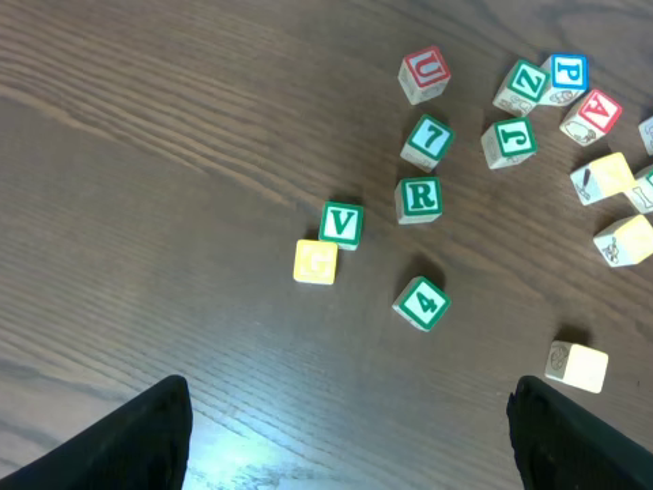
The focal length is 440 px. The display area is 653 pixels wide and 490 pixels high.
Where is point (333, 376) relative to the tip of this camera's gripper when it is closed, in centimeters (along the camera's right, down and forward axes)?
(0.3, 6.9, 25.2)

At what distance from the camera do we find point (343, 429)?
342 millimetres

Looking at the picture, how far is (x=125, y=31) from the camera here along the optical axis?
38.8cm

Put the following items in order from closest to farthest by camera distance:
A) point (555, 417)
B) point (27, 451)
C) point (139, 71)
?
point (555, 417) → point (27, 451) → point (139, 71)

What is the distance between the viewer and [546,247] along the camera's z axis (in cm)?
36.2

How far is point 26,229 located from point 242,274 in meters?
0.18

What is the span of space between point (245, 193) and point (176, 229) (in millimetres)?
63

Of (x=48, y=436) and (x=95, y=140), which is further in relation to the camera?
(x=95, y=140)

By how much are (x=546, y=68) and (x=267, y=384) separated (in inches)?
13.50

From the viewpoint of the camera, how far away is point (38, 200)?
36.7 centimetres

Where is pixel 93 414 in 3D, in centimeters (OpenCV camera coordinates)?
(-17.8, 13.0, 34.4)

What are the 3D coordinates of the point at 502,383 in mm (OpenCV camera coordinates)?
(141, 111, 347)

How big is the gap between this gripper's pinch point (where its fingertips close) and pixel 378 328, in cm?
26.3

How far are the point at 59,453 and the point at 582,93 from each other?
1.351 feet

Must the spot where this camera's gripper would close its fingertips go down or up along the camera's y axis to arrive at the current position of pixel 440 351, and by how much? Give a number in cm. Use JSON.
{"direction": "down", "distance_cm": 5.2}

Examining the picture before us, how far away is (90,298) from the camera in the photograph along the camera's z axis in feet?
1.17

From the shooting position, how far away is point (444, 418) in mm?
343

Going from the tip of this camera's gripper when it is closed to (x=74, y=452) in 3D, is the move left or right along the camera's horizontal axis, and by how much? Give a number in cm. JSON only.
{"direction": "left", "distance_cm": 4.0}

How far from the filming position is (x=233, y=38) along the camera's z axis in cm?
38.7

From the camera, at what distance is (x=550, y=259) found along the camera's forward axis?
0.36 m

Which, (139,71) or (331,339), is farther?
(139,71)

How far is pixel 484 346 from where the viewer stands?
0.35 m

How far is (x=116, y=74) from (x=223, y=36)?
9.7cm

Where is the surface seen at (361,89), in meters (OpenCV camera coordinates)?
(0.030, -0.134, 0.381)

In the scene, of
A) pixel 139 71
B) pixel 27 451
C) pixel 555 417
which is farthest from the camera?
pixel 139 71

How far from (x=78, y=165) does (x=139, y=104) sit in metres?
0.07

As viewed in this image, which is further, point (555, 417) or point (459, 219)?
point (459, 219)
